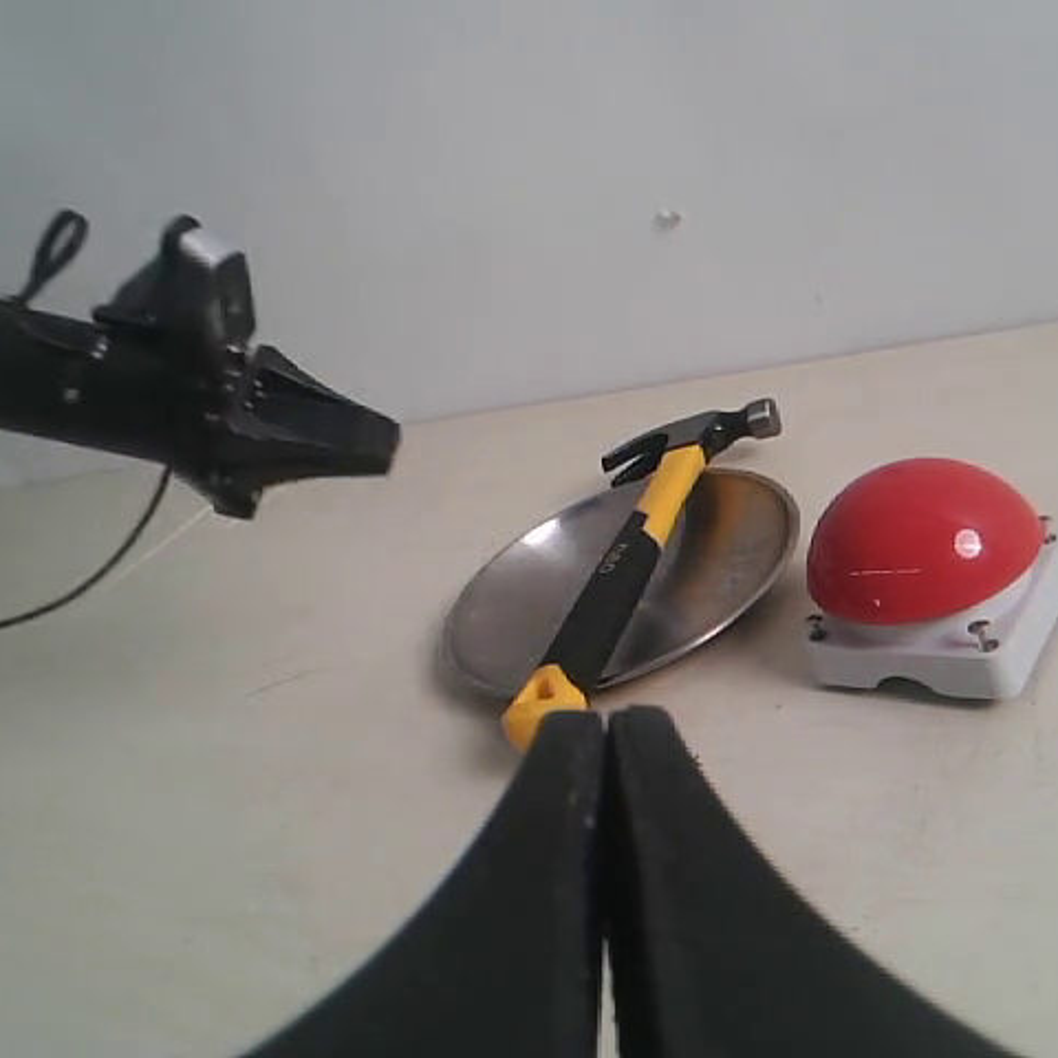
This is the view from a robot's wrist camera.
distance from the red button at (922, 538) to the small metal bowl at (732, 545) is roughly one hundred seventy-eight millimetres
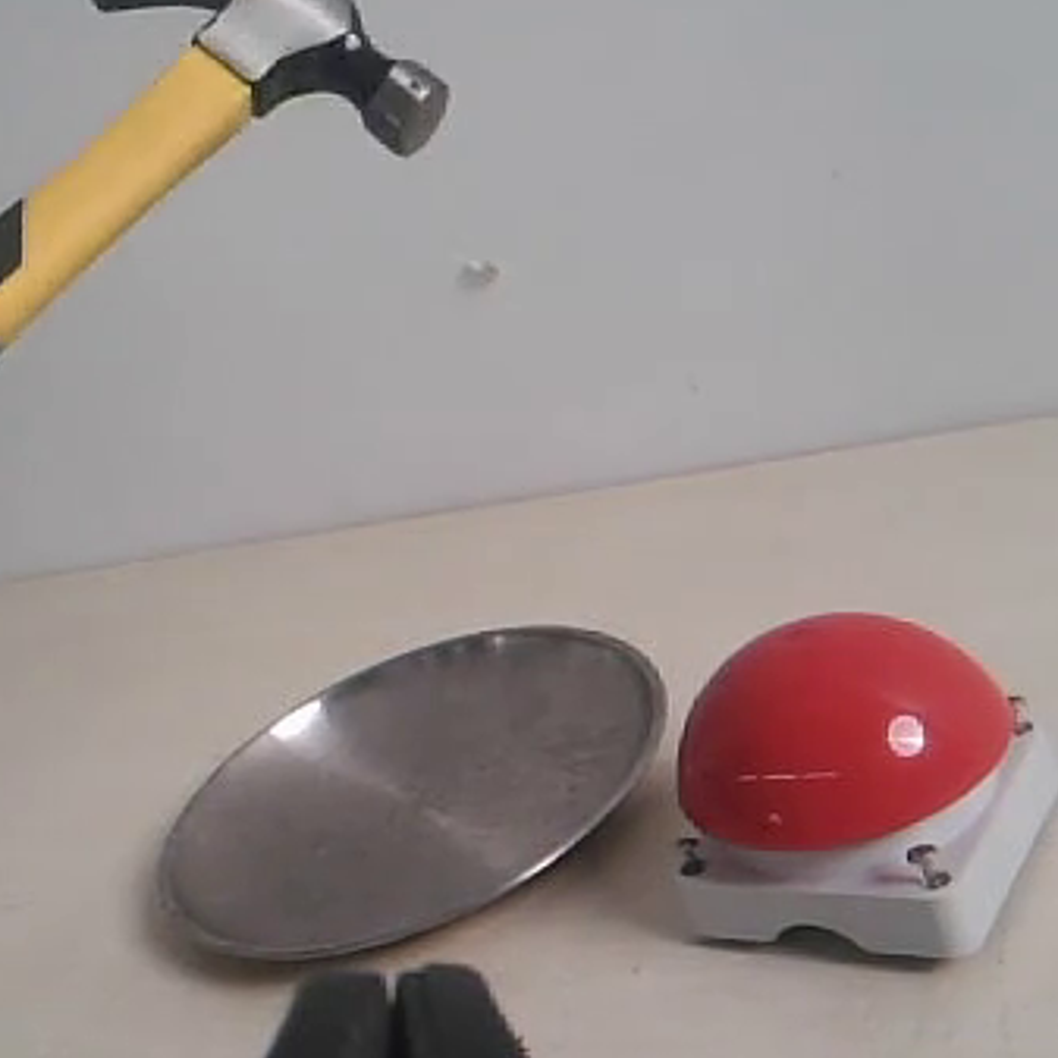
distance from the small metal bowl at (403, 798) to the red button at (842, 726) is roughly two hundred twenty-three millimetres
